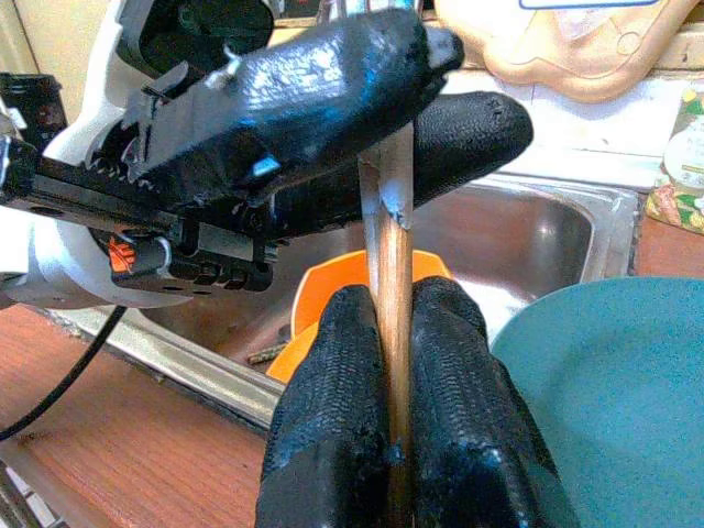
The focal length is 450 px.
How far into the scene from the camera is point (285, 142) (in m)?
0.07

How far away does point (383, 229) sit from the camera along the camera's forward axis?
9.4 centimetres

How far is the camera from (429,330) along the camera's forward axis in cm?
7.6

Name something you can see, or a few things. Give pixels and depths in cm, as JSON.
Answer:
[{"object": "chopsticks", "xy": [387, 248], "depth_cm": 9.2}]

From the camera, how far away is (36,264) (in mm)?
157

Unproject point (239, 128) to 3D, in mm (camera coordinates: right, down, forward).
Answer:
(-19, -22, 75)

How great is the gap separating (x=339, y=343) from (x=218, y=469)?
177mm

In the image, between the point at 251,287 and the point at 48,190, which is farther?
the point at 251,287

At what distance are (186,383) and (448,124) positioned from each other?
226 millimetres

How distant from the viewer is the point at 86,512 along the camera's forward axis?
0.20m

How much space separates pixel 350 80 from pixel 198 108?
36 millimetres

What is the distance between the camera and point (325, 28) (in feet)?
0.22

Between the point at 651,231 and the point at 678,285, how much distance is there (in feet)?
0.61

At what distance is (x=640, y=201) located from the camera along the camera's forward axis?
44.9 centimetres

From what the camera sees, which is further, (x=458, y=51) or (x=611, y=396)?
(x=611, y=396)

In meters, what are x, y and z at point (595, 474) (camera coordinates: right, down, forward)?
(0.101, 0.088, 0.182)

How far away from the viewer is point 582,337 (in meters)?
0.24

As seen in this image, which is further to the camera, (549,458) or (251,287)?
(251,287)
